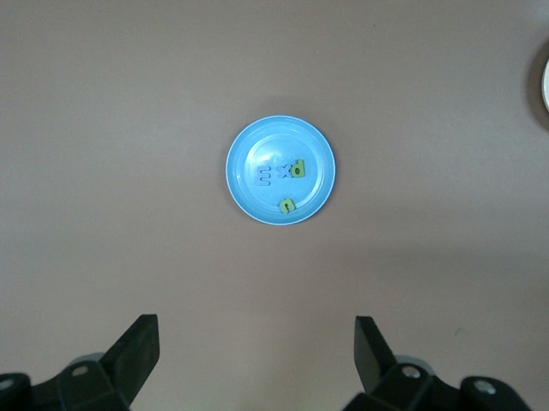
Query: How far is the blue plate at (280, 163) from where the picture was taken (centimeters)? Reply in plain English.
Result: The blue plate at (280, 163) sits 62.0 cm from the camera.
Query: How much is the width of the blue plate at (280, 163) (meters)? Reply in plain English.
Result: The blue plate at (280, 163) has a width of 0.199 m.
